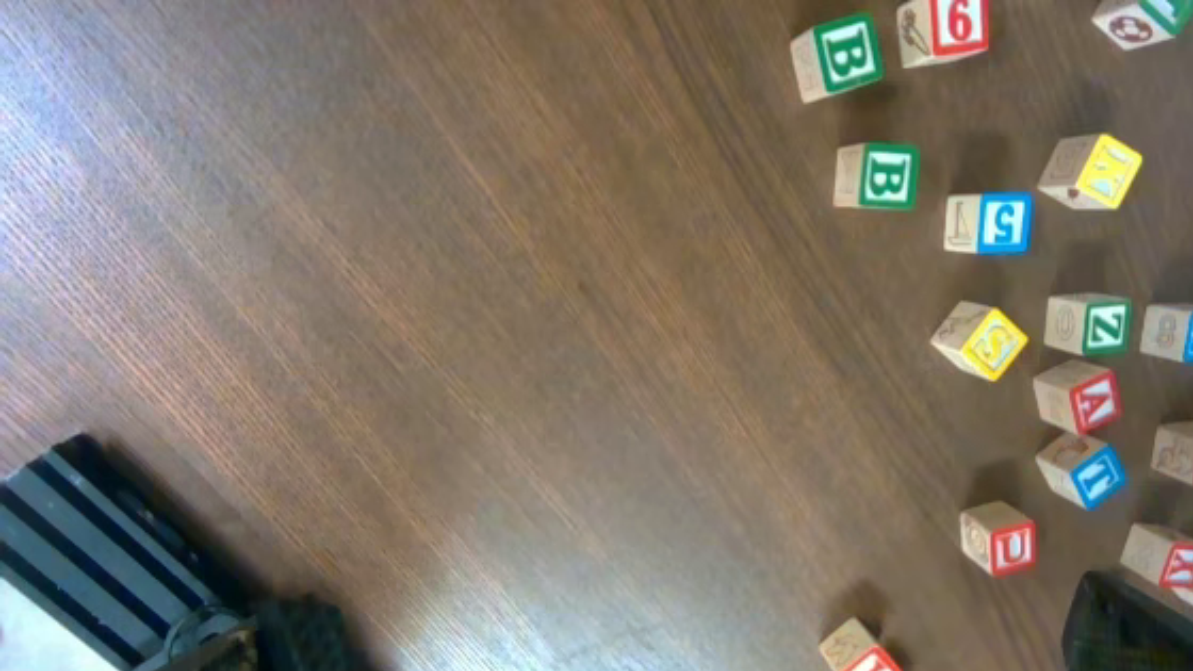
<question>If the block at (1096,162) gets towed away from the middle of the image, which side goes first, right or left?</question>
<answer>right</answer>
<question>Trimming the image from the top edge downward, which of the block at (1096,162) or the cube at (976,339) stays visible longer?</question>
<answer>the cube</answer>
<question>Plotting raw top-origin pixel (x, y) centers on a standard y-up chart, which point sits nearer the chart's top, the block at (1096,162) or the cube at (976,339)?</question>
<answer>the cube</answer>
